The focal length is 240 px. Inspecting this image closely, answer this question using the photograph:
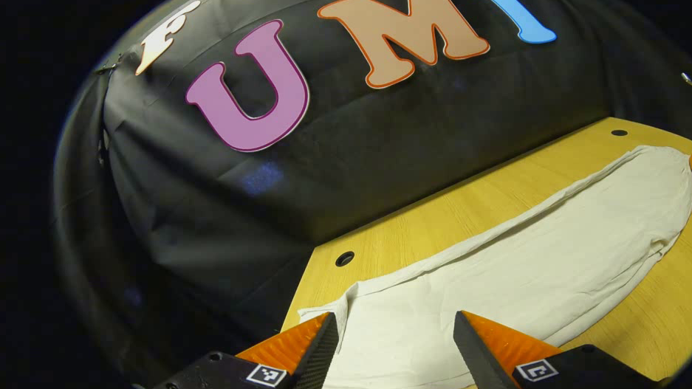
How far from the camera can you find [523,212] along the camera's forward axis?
0.984 ft

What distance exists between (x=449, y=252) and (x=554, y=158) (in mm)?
413

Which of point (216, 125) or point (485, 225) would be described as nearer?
point (485, 225)

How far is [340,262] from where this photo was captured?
538 mm

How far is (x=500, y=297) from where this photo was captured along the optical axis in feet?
0.68

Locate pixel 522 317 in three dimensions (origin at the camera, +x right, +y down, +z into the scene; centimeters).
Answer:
(17.5, 14.2, 16.0)

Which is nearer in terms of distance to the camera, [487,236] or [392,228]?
[487,236]

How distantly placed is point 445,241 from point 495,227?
104 mm

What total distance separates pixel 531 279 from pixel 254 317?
2.655ft

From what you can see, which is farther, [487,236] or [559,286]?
[487,236]

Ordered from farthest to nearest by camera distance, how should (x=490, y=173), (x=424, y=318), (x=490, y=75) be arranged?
(x=490, y=173) → (x=490, y=75) → (x=424, y=318)

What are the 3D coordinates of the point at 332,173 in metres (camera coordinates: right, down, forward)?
(-0.032, -0.056, 0.546)

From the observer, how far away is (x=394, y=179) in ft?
1.80

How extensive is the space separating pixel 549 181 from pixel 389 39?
475mm

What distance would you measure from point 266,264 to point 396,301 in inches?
18.19

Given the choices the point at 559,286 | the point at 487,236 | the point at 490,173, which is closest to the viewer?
the point at 559,286

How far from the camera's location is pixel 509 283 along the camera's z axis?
0.22 metres

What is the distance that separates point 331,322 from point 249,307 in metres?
0.71

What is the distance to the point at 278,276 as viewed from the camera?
2.173 ft

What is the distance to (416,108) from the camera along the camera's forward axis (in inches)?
18.00

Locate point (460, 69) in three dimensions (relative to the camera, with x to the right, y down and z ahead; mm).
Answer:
(225, -319, 402)

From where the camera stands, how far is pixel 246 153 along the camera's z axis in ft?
1.72

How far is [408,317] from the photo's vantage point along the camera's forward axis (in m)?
0.27
